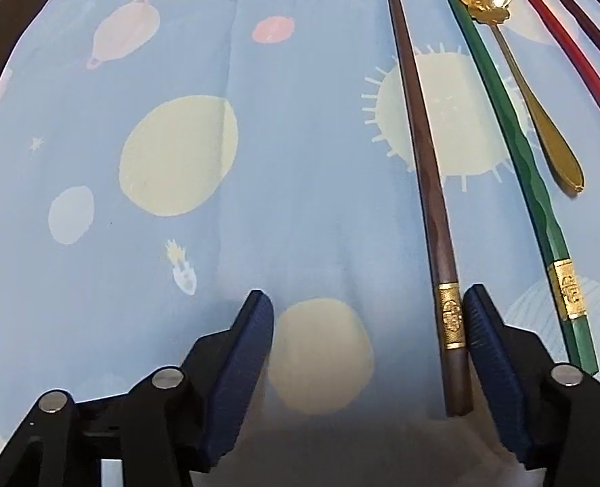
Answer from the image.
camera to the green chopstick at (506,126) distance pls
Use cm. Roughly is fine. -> About 14 cm.
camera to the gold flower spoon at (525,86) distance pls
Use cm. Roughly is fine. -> About 15 cm.
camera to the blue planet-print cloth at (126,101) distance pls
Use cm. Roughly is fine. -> About 17 cm.
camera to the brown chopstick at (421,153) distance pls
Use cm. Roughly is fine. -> About 14 cm.
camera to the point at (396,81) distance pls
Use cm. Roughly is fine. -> About 15 cm.
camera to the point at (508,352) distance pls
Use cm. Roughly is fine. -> About 8 cm.
